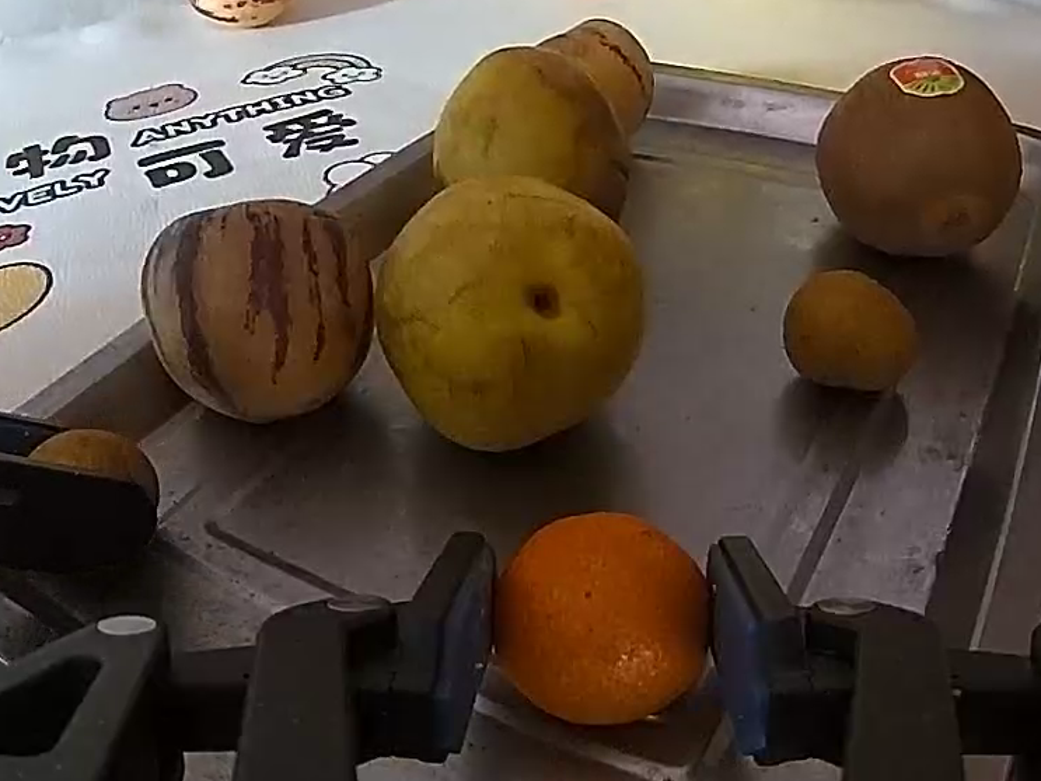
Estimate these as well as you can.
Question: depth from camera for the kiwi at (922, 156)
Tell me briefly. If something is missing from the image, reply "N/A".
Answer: Somewhere near 25.6 centimeters.

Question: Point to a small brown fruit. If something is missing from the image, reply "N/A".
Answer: (849, 331)

